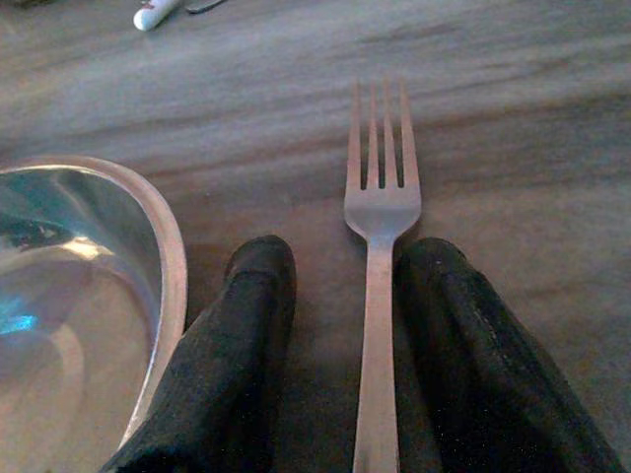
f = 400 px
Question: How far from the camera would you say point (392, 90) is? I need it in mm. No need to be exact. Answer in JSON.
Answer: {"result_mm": 152}

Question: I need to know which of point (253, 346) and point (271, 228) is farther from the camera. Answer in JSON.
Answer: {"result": "point (271, 228)"}

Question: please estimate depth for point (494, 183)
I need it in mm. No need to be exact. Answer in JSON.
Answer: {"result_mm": 114}

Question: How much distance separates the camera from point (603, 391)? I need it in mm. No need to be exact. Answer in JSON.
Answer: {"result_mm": 73}

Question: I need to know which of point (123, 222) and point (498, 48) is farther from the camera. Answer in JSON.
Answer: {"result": "point (498, 48)"}

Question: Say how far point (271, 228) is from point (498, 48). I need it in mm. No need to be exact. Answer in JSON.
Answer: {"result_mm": 118}

